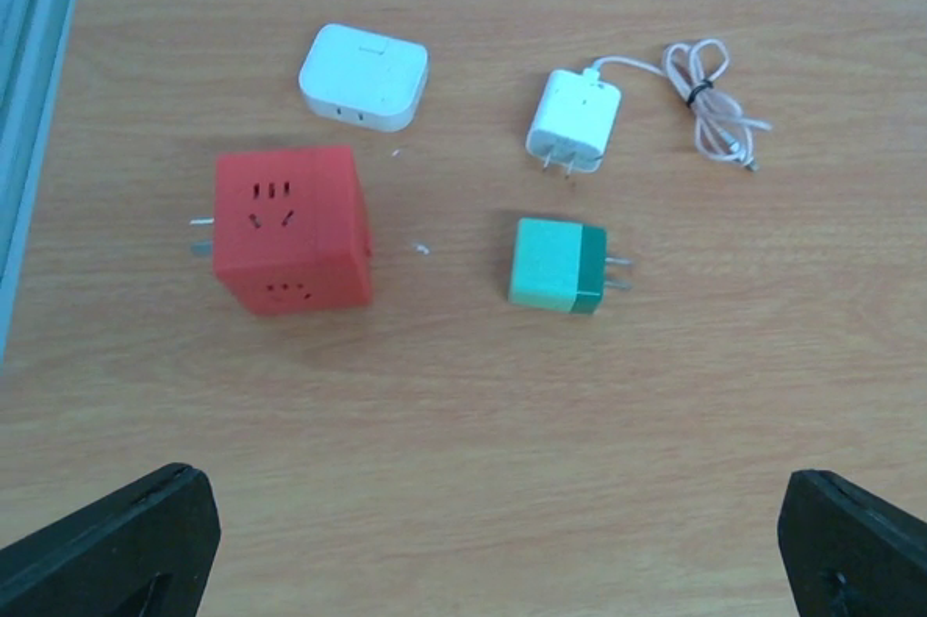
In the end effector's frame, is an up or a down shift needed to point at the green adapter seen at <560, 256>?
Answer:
down
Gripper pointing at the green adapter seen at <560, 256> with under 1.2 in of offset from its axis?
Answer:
no
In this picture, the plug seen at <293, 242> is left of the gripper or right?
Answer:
left
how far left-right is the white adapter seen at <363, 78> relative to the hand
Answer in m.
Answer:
0.078 m to the left
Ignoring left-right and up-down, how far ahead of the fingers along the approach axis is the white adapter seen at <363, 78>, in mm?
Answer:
282 mm
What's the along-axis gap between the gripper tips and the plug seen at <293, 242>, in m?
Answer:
0.164 m
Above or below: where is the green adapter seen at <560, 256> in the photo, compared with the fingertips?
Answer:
above
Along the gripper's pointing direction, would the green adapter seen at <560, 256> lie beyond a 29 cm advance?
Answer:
no
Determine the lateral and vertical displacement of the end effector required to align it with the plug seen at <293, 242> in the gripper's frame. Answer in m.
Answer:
0.087 m to the left and 0.023 m down
